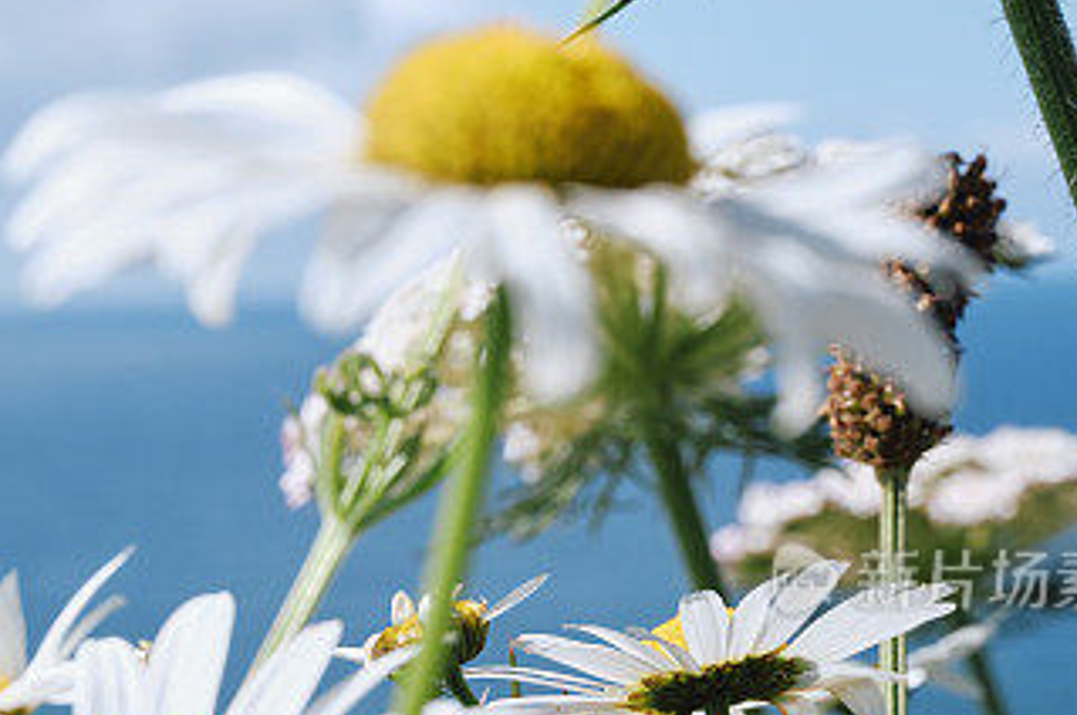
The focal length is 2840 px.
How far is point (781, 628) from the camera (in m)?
0.24
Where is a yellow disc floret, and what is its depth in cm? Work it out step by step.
Pixel: (524, 112)
Edges: (369, 99), (683, 126)
Apparent size = sqrt((683 - 369)^2 + (126 - 99)^2) = 315 px
True size ≈ 1.8 cm
Distance = focal length * true size / apparent size = 2840 * 1.8 / 315 = 16.2 cm
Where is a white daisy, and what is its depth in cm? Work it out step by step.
Pixel: (484, 200)
Edges: (11, 153), (970, 268)
Apparent size = sqrt((970 - 11)^2 + (268 - 153)^2) = 966 px
True size ≈ 5.5 cm
Distance = focal length * true size / apparent size = 2840 * 5.5 / 966 = 16.2 cm
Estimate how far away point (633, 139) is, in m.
0.17
